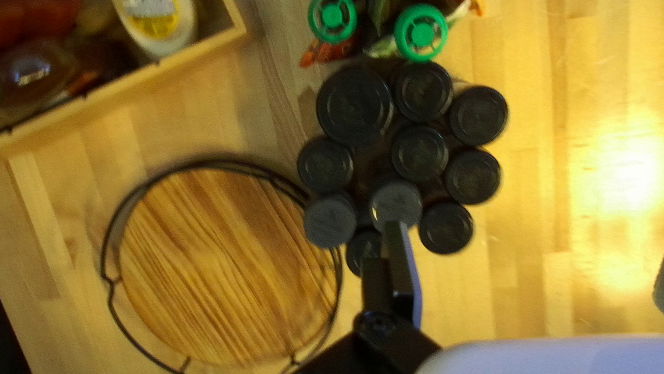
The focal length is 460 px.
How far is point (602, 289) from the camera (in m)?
0.489
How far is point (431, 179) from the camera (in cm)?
36.5
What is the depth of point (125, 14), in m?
0.371
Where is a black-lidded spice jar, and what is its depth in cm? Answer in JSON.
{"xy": [473, 172], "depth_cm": 35.1}
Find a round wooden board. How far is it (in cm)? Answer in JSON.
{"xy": [230, 281], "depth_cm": 47.9}
